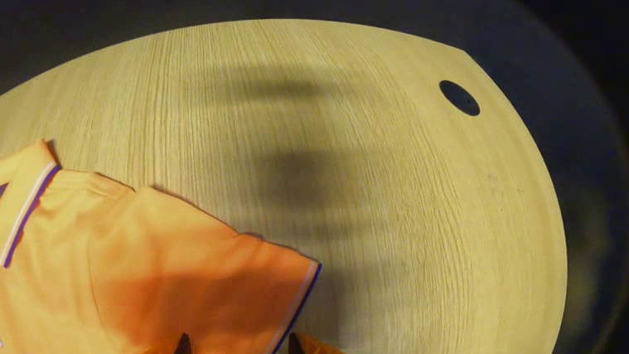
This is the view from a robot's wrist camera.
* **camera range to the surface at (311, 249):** 13.9 centimeters
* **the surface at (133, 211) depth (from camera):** 12.4 centimeters
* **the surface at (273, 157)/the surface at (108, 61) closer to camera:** The surface at (273, 157)
